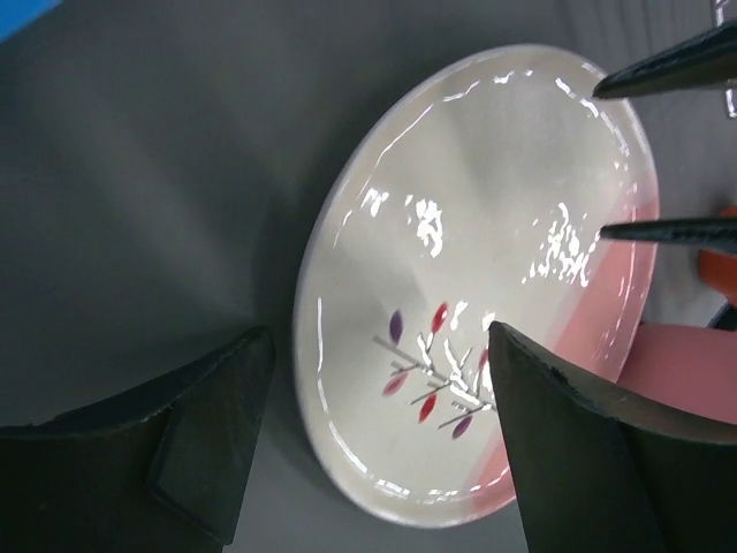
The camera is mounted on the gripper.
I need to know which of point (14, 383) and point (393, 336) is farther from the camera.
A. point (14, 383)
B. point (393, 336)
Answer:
B
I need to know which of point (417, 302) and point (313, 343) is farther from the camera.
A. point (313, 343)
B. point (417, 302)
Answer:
B
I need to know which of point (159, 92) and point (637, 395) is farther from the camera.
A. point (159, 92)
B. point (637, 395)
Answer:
A
